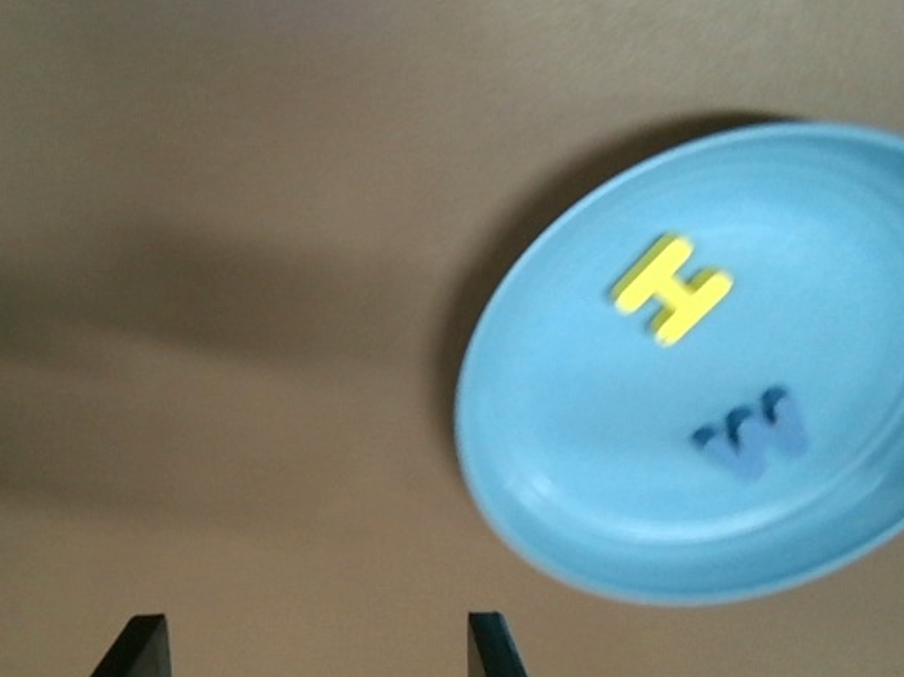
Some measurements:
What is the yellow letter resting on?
The yellow letter is resting on a blue plate.
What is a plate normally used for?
Serving or holding food
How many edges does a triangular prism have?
Nine edges
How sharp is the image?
Slightly blurry
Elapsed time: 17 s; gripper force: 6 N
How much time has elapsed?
The elapsed time is 17 seconds.
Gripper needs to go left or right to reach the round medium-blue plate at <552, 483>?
Right
